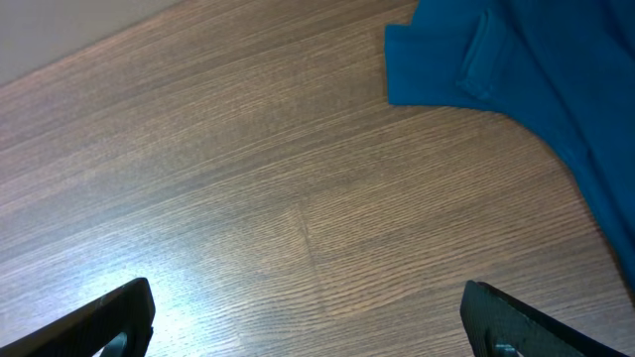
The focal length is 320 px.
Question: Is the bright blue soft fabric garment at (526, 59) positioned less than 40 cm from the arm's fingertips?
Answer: yes

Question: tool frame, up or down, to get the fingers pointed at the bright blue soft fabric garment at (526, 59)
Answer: up

